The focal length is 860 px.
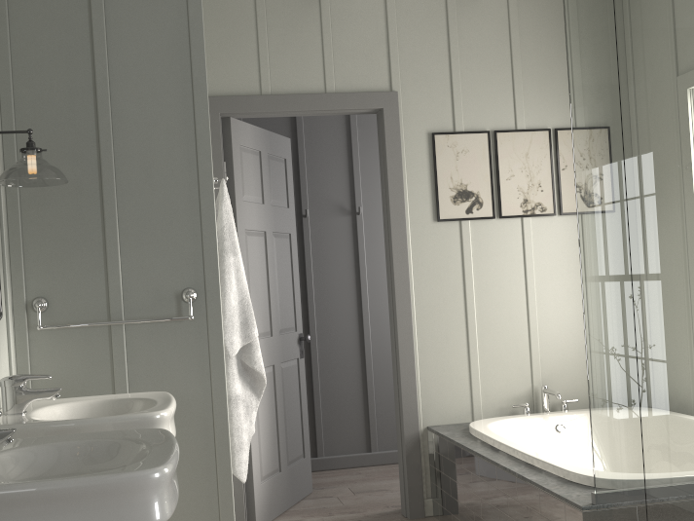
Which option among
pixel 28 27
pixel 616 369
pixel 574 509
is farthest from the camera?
pixel 28 27

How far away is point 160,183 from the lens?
10.5ft

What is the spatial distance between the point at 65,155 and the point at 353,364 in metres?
2.99

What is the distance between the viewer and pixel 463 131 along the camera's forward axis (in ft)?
14.9

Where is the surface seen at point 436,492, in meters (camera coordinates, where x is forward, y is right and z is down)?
(4.35, 0.45, 1.17)

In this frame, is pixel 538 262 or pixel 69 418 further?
pixel 538 262

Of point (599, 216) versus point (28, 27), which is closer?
point (599, 216)

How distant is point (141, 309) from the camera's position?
3182 mm

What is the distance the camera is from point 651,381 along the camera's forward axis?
2.46 metres

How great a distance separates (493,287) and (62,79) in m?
2.43

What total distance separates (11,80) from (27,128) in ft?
0.59

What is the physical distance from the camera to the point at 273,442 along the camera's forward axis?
15.0ft

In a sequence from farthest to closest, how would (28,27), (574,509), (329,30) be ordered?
1. (329,30)
2. (28,27)
3. (574,509)

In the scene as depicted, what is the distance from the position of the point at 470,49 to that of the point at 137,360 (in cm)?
249

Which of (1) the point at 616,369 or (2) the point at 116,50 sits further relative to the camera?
(2) the point at 116,50

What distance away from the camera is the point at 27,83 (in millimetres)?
3130

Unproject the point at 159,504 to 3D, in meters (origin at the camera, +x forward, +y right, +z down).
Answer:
(1.64, -0.36, 0.47)

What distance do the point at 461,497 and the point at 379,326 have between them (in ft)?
6.34

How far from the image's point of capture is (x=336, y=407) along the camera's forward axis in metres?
5.68

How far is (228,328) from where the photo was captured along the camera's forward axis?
328cm

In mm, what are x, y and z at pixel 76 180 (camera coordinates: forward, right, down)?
(3151, -1003, -296)

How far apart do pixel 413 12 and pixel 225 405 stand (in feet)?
7.81

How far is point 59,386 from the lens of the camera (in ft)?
10.2
